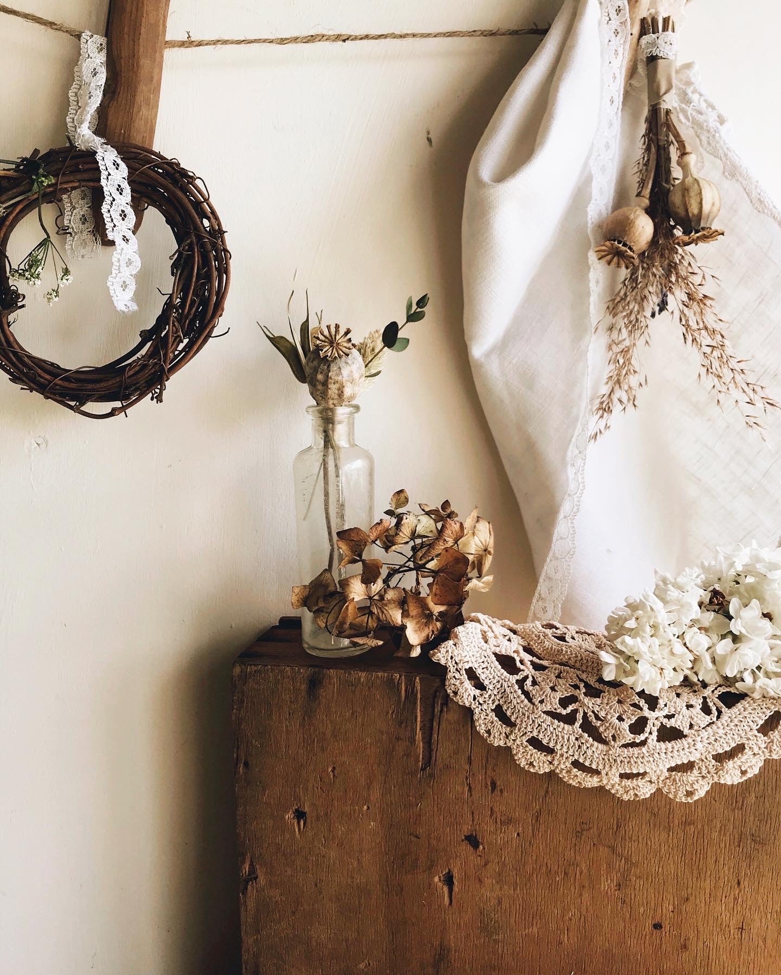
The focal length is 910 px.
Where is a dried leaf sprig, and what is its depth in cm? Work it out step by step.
Position in the image: (668, 266)
Edge pixels: (650, 20), (717, 404)
Span in the image = √((717 - 650)² + (404 - 20)²) = 390 px
Real span ≈ 22.4 cm
Depth = focal length · real span / span in the image = 910 · 22.4 / 390 = 52.3 cm
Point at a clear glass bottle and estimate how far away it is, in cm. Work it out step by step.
Position in the image: (330, 508)
Edge pixels: (322, 656), (336, 407)
Span in the image = √((336 - 322)² + (656 - 407)²) = 249 px
Real span ≈ 14.2 cm
Depth = focal length · real span / span in the image = 910 · 14.2 / 249 = 51.9 cm
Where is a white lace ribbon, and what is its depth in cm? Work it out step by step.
Position in the image: (108, 179)
Edge pixels: (81, 35), (118, 310)
Span in the image = √((118 - 81)² + (310 - 35)²) = 277 px
Real span ≈ 15.2 cm
Depth = focal length · real span / span in the image = 910 · 15.2 / 277 = 49.9 cm
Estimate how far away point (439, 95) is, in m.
0.548
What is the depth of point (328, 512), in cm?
51.3
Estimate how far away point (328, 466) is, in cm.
51.4
